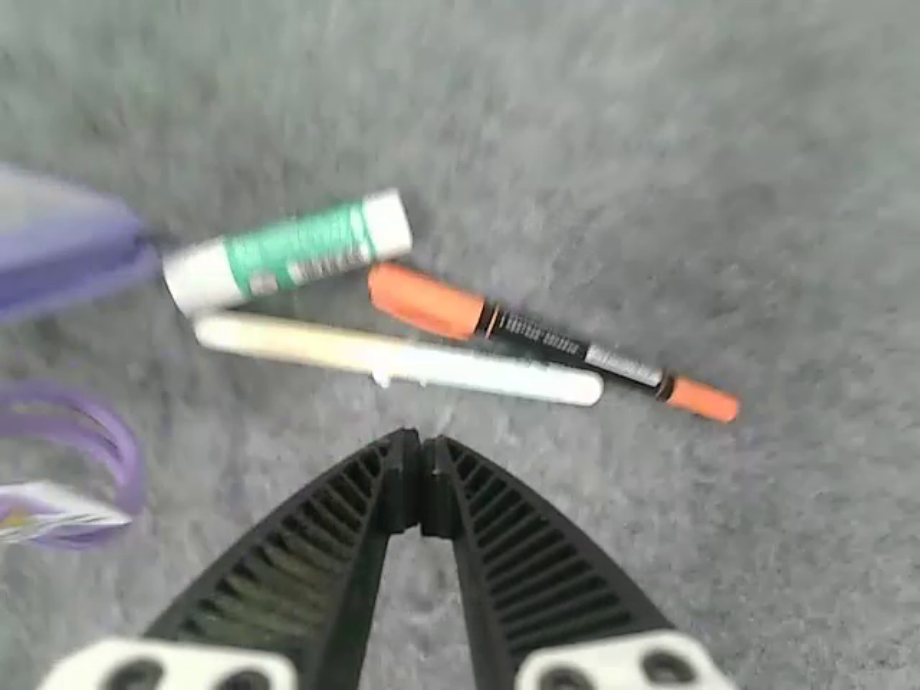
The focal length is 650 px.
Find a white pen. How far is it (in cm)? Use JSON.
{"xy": [404, 361], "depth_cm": 23.4}
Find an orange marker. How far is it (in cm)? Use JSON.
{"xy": [554, 344], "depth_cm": 23.6}
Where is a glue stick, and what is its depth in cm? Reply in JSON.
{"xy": [289, 252], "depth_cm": 21.9}
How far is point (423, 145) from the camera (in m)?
0.24
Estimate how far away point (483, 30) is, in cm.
23.6
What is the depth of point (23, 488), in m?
0.23
